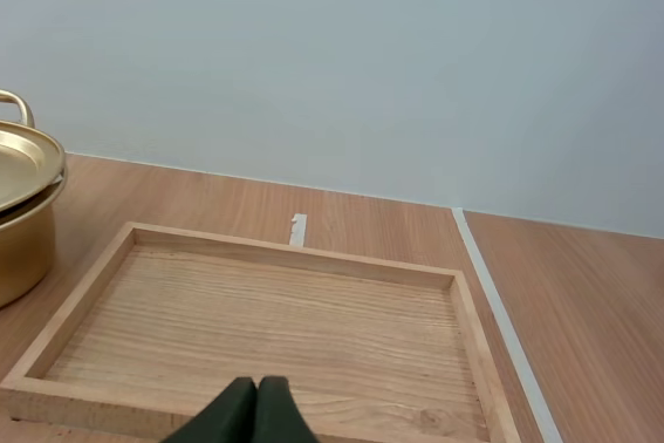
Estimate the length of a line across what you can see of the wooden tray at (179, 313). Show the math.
True size ≈ 25.9 cm
Edge pixels: (53, 317), (499, 382)
Size in the image = √((499 − 53)² + (382 − 317)²) = 451 px
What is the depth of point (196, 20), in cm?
39.0
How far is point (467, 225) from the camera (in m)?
0.460
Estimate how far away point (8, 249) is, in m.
0.265
